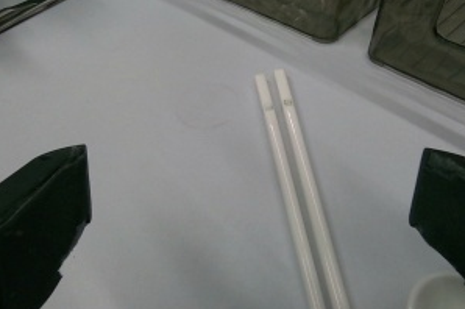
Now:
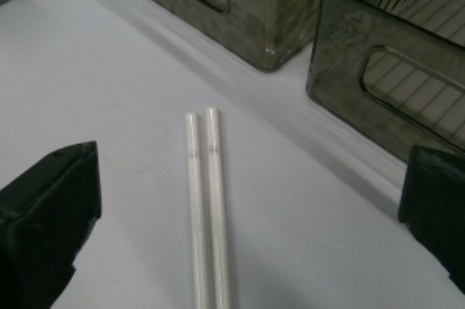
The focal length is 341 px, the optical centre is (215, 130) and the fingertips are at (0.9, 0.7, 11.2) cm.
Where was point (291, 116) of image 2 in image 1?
[356, 77]
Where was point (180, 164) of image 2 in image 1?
[254, 118]
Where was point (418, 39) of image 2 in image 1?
out of view
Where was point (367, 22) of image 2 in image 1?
out of view
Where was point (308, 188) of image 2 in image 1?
[387, 134]
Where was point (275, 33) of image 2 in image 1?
out of view
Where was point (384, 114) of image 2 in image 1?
[459, 62]
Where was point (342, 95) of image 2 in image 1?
[408, 53]
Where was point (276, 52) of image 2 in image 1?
[338, 19]
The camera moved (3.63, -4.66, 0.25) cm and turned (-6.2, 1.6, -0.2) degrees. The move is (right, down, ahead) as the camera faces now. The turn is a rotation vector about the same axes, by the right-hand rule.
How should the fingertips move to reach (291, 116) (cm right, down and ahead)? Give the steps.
Match in image 1: (356, 77)
Lens distortion: small
Corrected for the turn = (356, 77) rotated by (6.2, -1.6, 0.2) degrees = (348, 40)
Parallax in y = 40 - 116 = -76 px
Pixels from centre = 40 - 130 = -90 px
Depth = (focal length * move down - pixels from centre * move ahead) / parallax = (341 * (-4.66) - (-90) * 0.25) / (-76) = (-1589.06 - (-22.5)) / (-76) = -1566.56 / (-76) = 20.6 cm
Right of the camera = (x - centre x) * depth / focal length = (291 - 215) * 20.6 / 341 = 4.6 cm
Down from the camera = (y - centre y) * depth / focal length = (116 - 130) * 20.6 / 341 = -0.8 cm
From the fingertips = (right, down, depth) - fingertips = (4.6, -0.8, 20.6) - (0.9, 0.7, 11.2) = (3.7, -1.5, 9.4) cm
Would closing now pinch that exact spot? no
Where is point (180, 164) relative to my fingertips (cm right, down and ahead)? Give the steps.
Match in image 1: (254, 118)
Lens distortion: small
Corrected for the turn = (254, 118) rotated by (6.2, -1.6, 0.2) degrees = (245, 81)
Parallax in y = 81 - 164 = -83 px
Pixels from centre = 81 - 130 = -49 px
Depth = (focal length * move down - pixels from centre * move ahead) / parallax = (341 * (-4.66) - (-49) * 0.25) / (-83) = (-1589.06 - (-12.25)) / (-83) = -1576.81 / (-83) = 19.0 cm
Right of the camera = (x - centre x) * depth / focal length = (180 - 215) * 19.0 / 341 = -2.0 cm
Down from the camera = (y - centre y) * depth / focal length = (164 - 130) * 19.0 / 341 = 1.9 cm
From the fingertips = (right, down, depth) - fingertips = (-2.0, 1.9, 19.0) - (0.9, 0.7, 11.2) = (-2.9, 1.2, 7.8) cm
Would closing now pinch that exact spot? no
